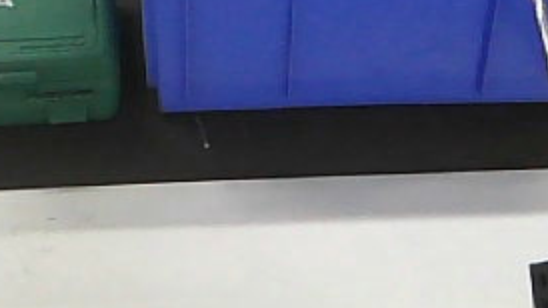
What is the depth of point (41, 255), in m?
0.852
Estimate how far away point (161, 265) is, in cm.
84.0
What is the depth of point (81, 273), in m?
0.833
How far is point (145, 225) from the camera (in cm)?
88.5
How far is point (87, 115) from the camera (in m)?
0.948
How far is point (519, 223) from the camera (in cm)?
89.5
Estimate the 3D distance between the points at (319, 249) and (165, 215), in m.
0.143
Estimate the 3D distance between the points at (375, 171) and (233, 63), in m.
0.173
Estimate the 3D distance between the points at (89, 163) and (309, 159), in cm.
21.1
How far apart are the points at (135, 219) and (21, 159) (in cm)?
12.8
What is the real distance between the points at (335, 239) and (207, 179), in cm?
13.9
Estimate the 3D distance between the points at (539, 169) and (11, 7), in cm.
55.3
